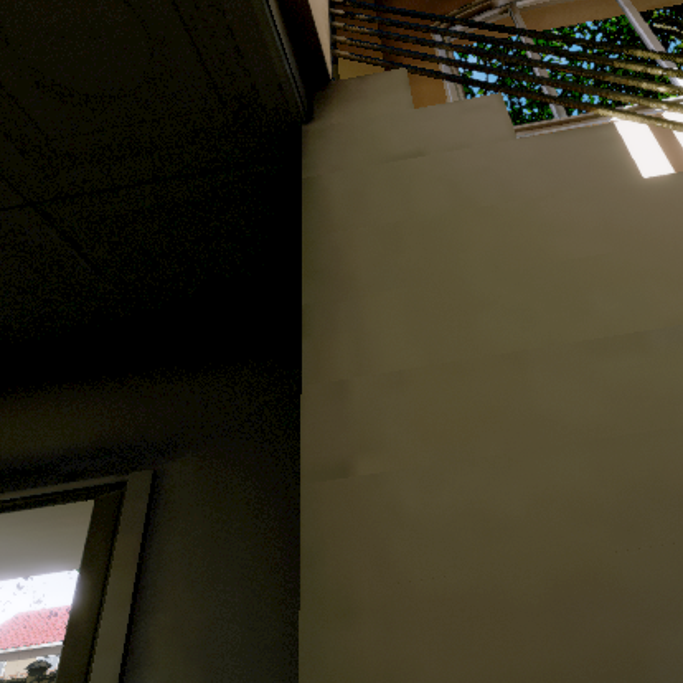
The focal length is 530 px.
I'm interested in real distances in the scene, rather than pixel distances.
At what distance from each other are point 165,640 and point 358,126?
1828 mm

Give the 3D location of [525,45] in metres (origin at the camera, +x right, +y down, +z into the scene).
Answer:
(0.63, -1.02, 1.66)

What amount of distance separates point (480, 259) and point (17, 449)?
2245 mm

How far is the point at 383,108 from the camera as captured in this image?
5.20ft

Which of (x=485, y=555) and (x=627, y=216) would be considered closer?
(x=485, y=555)

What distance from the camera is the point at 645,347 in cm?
102

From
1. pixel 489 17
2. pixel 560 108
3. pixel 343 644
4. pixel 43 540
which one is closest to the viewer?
pixel 343 644

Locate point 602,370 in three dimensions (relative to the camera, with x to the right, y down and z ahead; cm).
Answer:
(53, 6, 102)

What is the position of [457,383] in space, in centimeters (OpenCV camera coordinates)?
(25, 8, 109)

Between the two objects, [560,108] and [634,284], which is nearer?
[634,284]

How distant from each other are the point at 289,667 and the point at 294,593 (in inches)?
8.2

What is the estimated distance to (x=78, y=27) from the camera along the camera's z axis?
54.2 inches

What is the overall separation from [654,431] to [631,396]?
75 millimetres

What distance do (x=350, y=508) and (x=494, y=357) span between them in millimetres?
417

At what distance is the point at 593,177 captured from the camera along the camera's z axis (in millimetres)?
1263

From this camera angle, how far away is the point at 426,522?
0.98 metres

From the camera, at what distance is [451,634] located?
89 cm

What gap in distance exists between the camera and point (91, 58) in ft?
4.76

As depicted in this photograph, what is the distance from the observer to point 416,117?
5.01 feet

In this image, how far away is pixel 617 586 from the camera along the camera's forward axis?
854 millimetres

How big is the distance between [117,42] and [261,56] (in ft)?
1.20

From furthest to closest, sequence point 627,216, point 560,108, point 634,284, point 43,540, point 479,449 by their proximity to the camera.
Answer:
point 43,540
point 560,108
point 627,216
point 634,284
point 479,449

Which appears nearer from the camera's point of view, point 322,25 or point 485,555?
point 485,555
